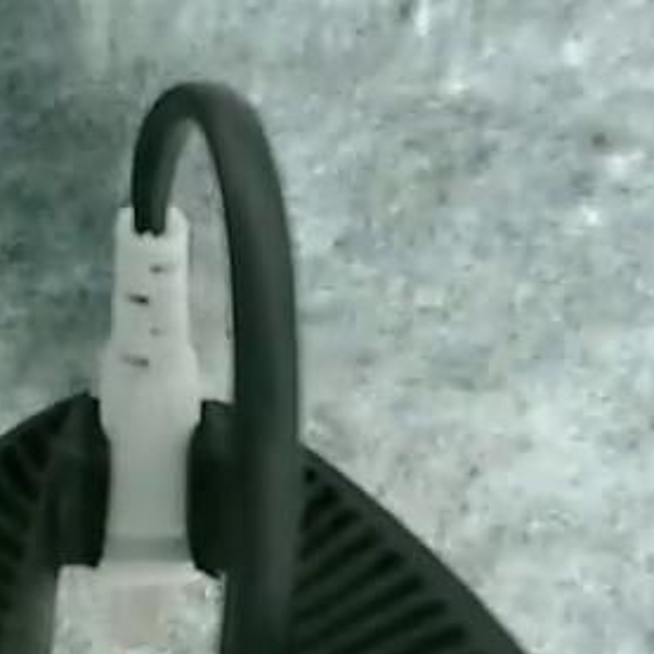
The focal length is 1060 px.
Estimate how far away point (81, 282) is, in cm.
15.0
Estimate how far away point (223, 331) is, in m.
0.15
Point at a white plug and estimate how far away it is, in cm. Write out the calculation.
Position in the image: (149, 345)
Edge pixels: (105, 424), (197, 424)
Span in pixels = 197 - 105 = 92 px
Physical span ≈ 1.0 cm
Distance from the camera = focal length × physical span / span in pixels = 1060 × 1.0 / 92 = 11.5 cm
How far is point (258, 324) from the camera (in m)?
0.09
